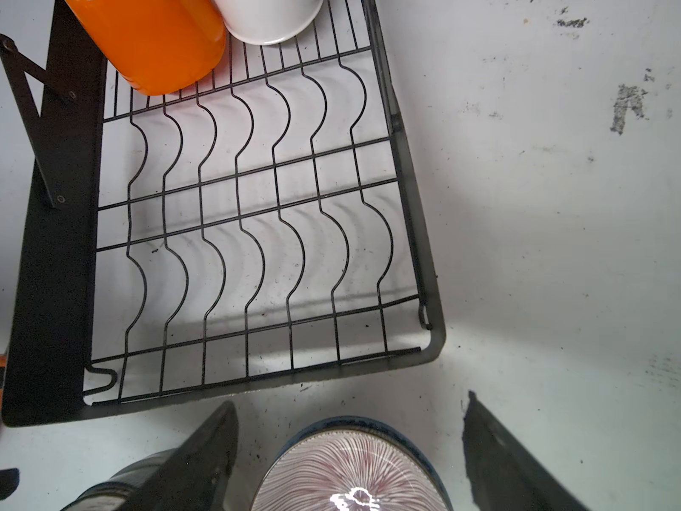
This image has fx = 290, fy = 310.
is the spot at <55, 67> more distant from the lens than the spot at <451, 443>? Yes.
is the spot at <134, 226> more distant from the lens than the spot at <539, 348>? Yes.
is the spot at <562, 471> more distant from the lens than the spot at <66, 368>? No.
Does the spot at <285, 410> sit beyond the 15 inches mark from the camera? No.
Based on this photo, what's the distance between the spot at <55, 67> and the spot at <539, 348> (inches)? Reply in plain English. Around 17.9 inches.
